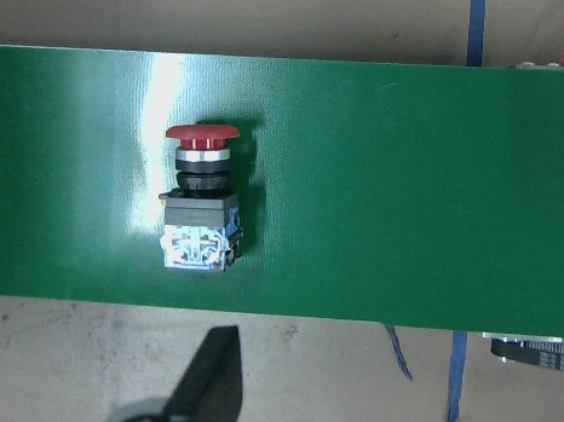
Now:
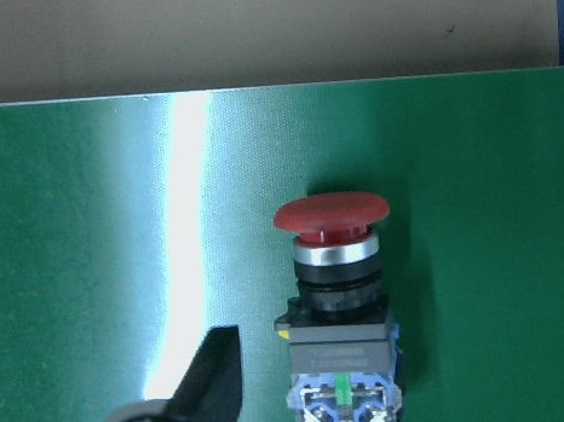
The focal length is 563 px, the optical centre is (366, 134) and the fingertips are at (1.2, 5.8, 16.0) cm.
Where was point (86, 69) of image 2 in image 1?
[132, 32]
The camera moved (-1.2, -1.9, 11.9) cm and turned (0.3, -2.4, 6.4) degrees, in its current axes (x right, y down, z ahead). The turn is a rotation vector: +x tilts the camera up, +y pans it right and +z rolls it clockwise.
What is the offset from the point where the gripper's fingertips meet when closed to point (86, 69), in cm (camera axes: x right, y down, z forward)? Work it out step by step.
Same point in image 1: (132, 32)
Lens distortion: small
With the camera's turn undone = (132, 32) rotated by (-0.3, 2.4, -6.4) degrees = (150, 62)
Parallax in x = 150 - 86 = 64 px
Pixels from centre = 150 - 366 = -216 px
Depth = (focal length * move right - pixels from centre * move ahead) / parallax = (563 * (-1.2) - (-216) * 11.9) / 64 = (-675.6 - (-2570.4)) / 64 = 1894.8 / 64 = 29.6 cm
Right of the camera = (x - centre x) * depth / focal length = (86 - 366) * 29.6 / 563 = -14.7 cm
Down from the camera = (y - centre y) * depth / focal length = (69 - 134) * 29.6 / 563 = -3.4 cm
From the fingertips = (right, down, depth) - fingertips = (-14.7, -3.4, 29.6) - (1.2, 5.8, 16.0) = (-15.9, -9.2, 13.6) cm
Between the fingers? no
